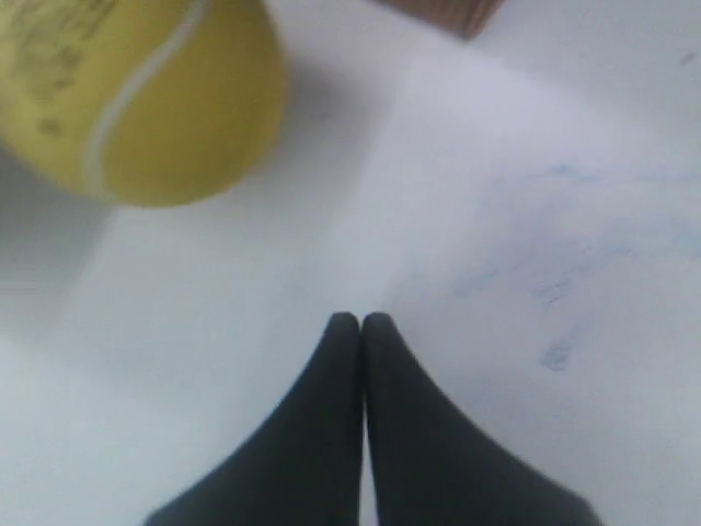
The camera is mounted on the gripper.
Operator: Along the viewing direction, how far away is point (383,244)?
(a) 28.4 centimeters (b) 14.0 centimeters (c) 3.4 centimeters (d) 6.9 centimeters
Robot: b
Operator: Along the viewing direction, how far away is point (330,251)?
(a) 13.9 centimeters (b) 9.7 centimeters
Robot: a
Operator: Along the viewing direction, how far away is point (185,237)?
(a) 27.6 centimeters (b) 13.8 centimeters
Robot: b
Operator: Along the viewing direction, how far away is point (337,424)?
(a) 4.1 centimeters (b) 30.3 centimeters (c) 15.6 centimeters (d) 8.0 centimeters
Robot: d
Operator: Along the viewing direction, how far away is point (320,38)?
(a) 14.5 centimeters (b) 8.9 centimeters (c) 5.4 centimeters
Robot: a
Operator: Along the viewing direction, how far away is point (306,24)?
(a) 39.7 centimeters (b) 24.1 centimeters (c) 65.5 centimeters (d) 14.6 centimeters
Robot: d
